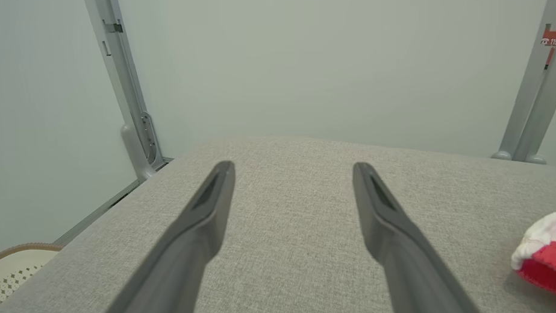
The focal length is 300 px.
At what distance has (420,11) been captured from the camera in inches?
21.98

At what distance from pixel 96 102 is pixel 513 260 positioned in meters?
0.841

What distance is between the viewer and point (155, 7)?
0.746 m

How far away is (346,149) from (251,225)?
190 millimetres

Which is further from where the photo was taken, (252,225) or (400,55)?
(400,55)

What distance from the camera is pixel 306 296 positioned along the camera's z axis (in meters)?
0.215

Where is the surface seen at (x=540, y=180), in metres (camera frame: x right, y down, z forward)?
(0.298, 0.027, 0.320)

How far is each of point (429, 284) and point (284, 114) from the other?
72.0cm

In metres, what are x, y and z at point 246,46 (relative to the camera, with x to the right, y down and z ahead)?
(-0.077, -0.268, 0.716)

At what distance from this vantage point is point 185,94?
849mm

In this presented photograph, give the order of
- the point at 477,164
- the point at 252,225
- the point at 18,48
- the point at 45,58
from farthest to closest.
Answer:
1. the point at 45,58
2. the point at 18,48
3. the point at 477,164
4. the point at 252,225

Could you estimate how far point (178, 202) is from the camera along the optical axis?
13.08 inches

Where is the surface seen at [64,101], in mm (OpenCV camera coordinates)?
(-477, -124, 655)

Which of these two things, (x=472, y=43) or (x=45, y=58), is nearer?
(x=472, y=43)

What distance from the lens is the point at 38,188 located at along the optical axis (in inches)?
24.85

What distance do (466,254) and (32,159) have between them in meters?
0.766

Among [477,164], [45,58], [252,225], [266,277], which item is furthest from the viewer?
[45,58]

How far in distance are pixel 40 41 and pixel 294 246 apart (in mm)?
670

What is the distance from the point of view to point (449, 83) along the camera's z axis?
23.72 inches

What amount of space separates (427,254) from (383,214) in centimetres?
1.6

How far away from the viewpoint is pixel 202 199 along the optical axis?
8.8cm

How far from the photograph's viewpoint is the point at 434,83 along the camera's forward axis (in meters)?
0.612

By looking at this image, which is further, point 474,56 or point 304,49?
point 304,49
